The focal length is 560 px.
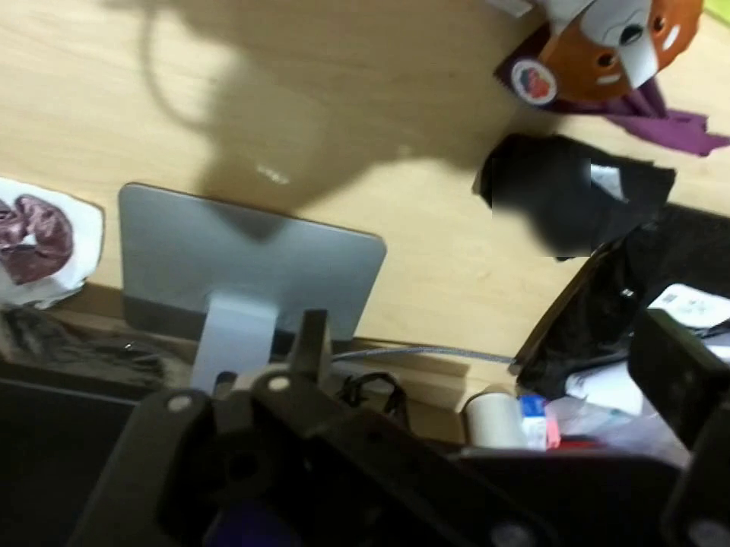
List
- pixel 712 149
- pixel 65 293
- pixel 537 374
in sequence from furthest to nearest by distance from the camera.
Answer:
pixel 537 374, pixel 65 293, pixel 712 149

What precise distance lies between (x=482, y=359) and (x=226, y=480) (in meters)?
0.584

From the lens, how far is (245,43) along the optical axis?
15.78 inches

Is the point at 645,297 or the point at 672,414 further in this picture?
the point at 645,297

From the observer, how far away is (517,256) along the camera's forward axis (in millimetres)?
549

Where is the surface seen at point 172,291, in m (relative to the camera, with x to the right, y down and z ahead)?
(-0.198, 0.019, 0.581)

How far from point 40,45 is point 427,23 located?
0.907 feet

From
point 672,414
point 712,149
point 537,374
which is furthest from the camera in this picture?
point 537,374

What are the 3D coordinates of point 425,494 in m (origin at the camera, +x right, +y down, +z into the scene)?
(0.009, 0.031, 0.078)

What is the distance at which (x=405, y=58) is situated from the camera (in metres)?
0.406

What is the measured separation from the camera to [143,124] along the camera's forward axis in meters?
0.449

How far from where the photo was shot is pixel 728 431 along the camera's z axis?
9.2 centimetres

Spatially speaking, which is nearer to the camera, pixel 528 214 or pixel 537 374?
pixel 528 214

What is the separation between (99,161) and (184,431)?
0.439 meters

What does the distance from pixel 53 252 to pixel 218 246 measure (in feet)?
0.500

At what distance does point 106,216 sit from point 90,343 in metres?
0.177

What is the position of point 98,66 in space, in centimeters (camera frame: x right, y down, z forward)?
(-19.6, -15.2, 41.6)

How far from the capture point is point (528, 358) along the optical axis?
65.5cm

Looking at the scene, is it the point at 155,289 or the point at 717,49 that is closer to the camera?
the point at 717,49

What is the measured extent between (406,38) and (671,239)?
0.988 ft

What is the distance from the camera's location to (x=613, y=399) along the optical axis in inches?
24.83

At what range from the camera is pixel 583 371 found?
627 mm

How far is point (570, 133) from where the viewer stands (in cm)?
44.6
